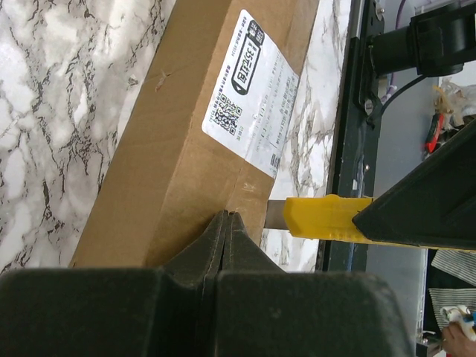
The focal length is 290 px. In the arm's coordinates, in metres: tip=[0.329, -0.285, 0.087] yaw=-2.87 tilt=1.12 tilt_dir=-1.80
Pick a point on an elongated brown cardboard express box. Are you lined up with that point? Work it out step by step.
Elongated brown cardboard express box: pixel (172, 176)
Spot straight below the gripper: (156, 212)
Gap right in the image ≈ -0.033 m (as if seen from straight overhead; perspective puts the point's pixel right of the landing spot)
Gap up in the image ≈ 0.021 m
Image right, in the arm's axes = (cos(yaw), sin(yaw)) = (cos(-2.87), sin(-2.87)) = (-0.963, -0.268)
Image up, in the arm's axes = (-sin(yaw), cos(yaw)) = (0.268, -0.963)
Move = gap right × image right + gap up × image up = -0.033 × (-0.963, -0.268) + 0.021 × (0.268, -0.963) = (0.037, -0.011) m
Goal = tip + move = (0.329, -0.285) + (0.037, -0.011) = (0.366, -0.296) m
Distance to move = √(0.037² + (-0.011)²) = 0.039 m
Lined up (within 0.02 m)? 0.039 ≥ 0.02, so no
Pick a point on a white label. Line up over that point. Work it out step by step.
White label: pixel (250, 107)
Spot straight below the gripper: (156, 212)
Gap right in the image ≈ 0.015 m
Gap up in the image ≈ 0.060 m
Image right, in the arm's axes = (cos(yaw), sin(yaw)) = (cos(-2.87), sin(-2.87)) = (-0.963, -0.268)
Image up, in the arm's axes = (-sin(yaw), cos(yaw)) = (0.268, -0.963)
Move = gap right × image right + gap up × image up = 0.015 × (-0.963, -0.268) + 0.060 × (0.268, -0.963) = (0.002, -0.062) m
Goal = tip + move = (0.329, -0.285) + (0.002, -0.062) = (0.331, -0.347) m
Distance to move = √(0.002² + (-0.062)²) = 0.062 m
Lined up already (within 0.02 m)? 0.062 ≥ 0.02, so no
